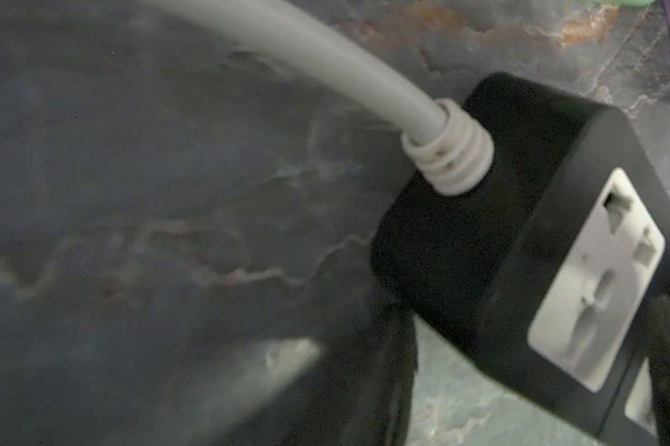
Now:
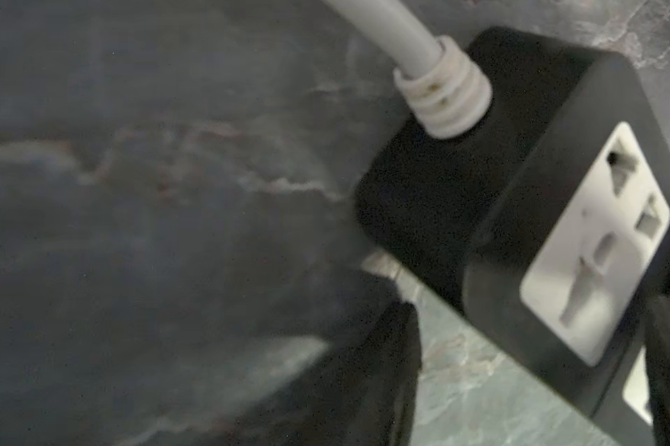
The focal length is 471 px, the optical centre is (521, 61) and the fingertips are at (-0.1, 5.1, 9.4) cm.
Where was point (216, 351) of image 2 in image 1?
out of view
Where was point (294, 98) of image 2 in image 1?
[252, 187]
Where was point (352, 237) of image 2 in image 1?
[313, 320]
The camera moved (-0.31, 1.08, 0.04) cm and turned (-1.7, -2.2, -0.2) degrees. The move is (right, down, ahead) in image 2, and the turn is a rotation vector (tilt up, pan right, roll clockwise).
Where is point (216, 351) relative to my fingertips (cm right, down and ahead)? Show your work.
In image 1: out of view, so can't triangulate
Depth by eye: about 7.5 cm
Right of the camera: about -4.9 cm
Down from the camera: about 4.3 cm
From the fingertips = (right, down, depth) - fingertips = (-4.9, 4.3, 7.5) - (-0.1, 5.1, 9.4) = (-4.8, -0.8, -1.9) cm
Between the fingers? maybe
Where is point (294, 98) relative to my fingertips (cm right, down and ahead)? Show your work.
In image 1: (252, 187)
Lens distortion: small
Corrected for the turn = (252, 187) rotated by (1.7, 2.2, 0.2) degrees = (277, 169)
Parallax in y = 169 - 98 = 71 px
Pixels from centre = 169 - 61 = 108 px
Depth = (focal length * move down - pixels from centre * move ahead) / parallax = (471 * 1.08 - 108 * 0.04) / 71 = (508.68 - 4.32) / 71 = 504.36 / 71 = 7.1 cm
Right of the camera = (x - centre x) * depth / focal length = (294 - 521) * 7.1 / 471 = -3.4 cm
Down from the camera = (y - centre y) * depth / focal length = (98 - 61) * 7.1 / 471 = 0.6 cm
From the fingertips = (right, down, depth) - fingertips = (-3.4, 0.6, 7.1) - (-0.1, 5.1, 9.4) = (-3.3, -4.5, -2.3) cm
Between the fingers? no
